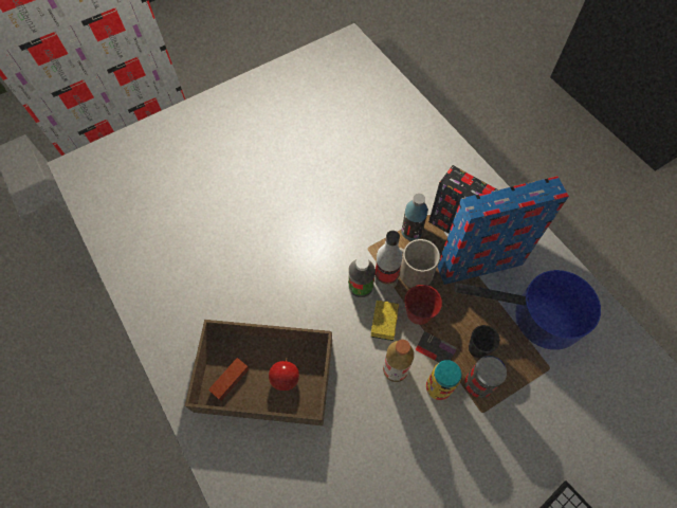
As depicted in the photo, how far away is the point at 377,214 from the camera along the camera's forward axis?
4.762ft

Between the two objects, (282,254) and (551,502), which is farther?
(282,254)

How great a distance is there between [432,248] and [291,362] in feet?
1.442

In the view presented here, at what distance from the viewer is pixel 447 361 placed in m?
1.128

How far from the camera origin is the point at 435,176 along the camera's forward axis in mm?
1506

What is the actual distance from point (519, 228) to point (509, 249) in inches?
4.06

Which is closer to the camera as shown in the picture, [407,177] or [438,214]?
[438,214]

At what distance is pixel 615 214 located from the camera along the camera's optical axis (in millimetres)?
2379

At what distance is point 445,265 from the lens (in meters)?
1.298

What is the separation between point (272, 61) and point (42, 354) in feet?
4.806

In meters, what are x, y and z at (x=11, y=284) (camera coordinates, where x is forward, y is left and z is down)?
(2.260, 1.398, 0.129)

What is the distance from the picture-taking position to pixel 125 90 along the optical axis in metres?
2.009

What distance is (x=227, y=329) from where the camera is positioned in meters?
1.272

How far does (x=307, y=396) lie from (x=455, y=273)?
0.463 metres

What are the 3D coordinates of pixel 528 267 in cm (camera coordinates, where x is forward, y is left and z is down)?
(137.3, -49.2, 3.4)

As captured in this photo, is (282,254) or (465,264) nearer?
(465,264)

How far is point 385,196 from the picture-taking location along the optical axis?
1478 millimetres

